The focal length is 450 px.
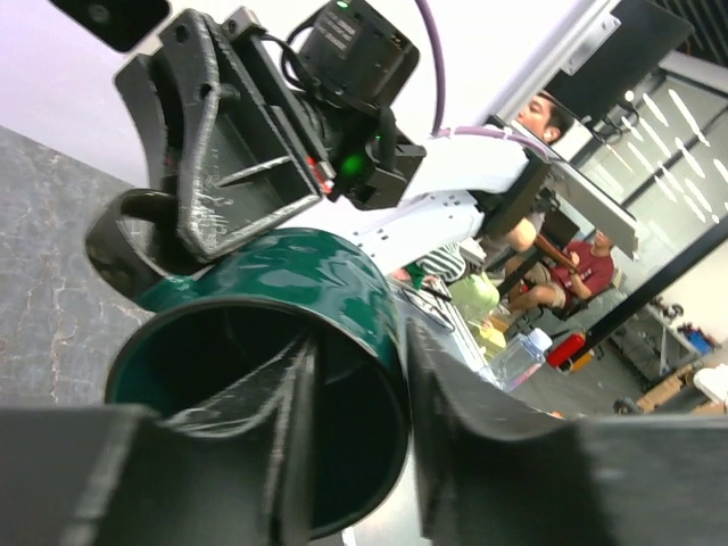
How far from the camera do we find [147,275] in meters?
0.125

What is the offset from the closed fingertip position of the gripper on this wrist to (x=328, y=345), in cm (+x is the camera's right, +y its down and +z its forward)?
(-1.4, 0.7, 1.0)

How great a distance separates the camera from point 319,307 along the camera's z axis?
118 mm

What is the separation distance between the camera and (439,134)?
1.358 feet

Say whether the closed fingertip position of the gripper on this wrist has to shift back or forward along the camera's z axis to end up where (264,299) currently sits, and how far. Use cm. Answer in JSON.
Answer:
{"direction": "back", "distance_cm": 3.6}

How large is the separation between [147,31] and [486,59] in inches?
23.57

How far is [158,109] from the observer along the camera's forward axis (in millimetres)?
197

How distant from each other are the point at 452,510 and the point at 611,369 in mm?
5098

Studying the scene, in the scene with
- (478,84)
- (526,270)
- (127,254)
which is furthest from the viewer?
(526,270)

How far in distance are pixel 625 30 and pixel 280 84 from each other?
826 millimetres

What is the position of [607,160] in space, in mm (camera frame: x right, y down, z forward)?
(2292, -1097, 4270)

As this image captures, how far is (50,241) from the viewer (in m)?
0.455

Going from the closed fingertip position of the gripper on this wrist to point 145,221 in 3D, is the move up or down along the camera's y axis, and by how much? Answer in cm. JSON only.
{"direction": "up", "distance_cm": 3.6}

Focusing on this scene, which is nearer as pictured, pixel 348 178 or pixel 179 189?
pixel 179 189

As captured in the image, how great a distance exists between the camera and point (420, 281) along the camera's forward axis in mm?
997

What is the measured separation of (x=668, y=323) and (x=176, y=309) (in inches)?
191.84

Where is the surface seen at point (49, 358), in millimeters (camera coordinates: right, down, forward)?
(-268, 70, 367)

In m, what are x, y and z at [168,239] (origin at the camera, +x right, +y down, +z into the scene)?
(-0.070, -0.012, 0.153)

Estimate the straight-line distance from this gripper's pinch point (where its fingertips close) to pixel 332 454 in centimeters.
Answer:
4.5

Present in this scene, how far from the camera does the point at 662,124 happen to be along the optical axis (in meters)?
3.995

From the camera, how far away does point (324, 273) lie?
0.138 meters

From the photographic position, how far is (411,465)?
541mm

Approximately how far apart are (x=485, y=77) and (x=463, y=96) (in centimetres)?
4.3

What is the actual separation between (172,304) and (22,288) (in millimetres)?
383

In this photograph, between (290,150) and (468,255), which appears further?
(468,255)

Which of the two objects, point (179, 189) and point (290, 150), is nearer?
point (179, 189)

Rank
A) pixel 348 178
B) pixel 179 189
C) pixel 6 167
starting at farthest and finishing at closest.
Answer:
pixel 6 167 > pixel 348 178 > pixel 179 189
